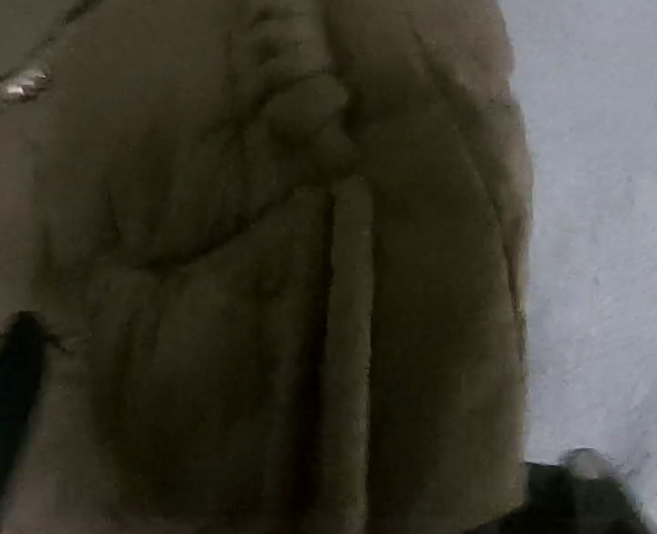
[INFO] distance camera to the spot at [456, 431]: 8.3 cm
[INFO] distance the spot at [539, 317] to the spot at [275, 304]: 6.4 cm
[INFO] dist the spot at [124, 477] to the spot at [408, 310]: 8.7 cm
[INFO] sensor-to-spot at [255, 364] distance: 11.2 cm
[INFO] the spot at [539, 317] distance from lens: 12.6 cm
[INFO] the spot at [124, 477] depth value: 13.1 cm
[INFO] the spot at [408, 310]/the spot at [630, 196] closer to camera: the spot at [408, 310]
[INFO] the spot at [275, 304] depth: 10.9 cm
